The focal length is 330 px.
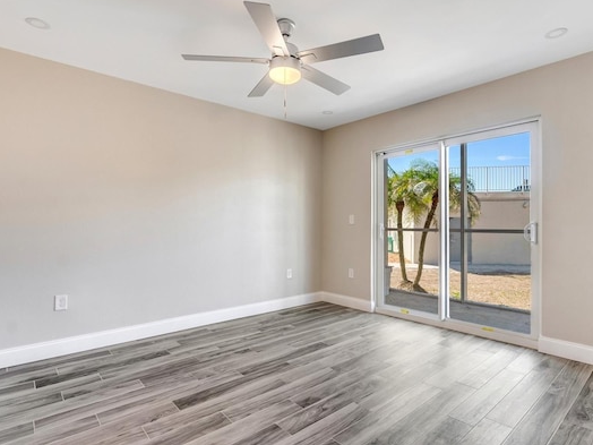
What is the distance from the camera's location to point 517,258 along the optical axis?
3.13 metres

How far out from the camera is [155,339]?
332 centimetres

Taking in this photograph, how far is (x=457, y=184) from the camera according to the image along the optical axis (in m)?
3.60

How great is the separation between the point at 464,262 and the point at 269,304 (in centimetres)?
237

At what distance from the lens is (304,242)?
4.77 meters

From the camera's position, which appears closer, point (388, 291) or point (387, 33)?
point (387, 33)

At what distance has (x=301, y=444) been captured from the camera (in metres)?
1.71

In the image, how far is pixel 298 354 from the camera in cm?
288

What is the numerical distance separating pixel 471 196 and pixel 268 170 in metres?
2.42

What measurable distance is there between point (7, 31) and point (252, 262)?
9.80 feet

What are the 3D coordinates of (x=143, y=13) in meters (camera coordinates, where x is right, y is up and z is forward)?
(-1.01, 1.39, 2.22)

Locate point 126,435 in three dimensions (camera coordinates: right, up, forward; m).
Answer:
(-0.91, -1.14, 1.81)

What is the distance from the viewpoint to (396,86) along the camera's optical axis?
3.33m

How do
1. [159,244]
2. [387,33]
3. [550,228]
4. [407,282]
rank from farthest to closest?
[407,282] > [159,244] > [550,228] > [387,33]

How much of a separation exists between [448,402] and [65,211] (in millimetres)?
3339

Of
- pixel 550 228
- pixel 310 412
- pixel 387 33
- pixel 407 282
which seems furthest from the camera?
pixel 407 282

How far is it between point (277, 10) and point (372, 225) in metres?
2.83

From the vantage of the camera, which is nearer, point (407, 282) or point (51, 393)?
point (51, 393)

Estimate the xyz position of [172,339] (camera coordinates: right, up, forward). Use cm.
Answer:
(-122, -115, 332)

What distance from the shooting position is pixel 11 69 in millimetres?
2726

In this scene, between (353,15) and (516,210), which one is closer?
(353,15)

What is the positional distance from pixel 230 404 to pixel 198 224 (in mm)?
2091

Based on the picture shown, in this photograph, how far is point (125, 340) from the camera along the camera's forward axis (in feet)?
10.6
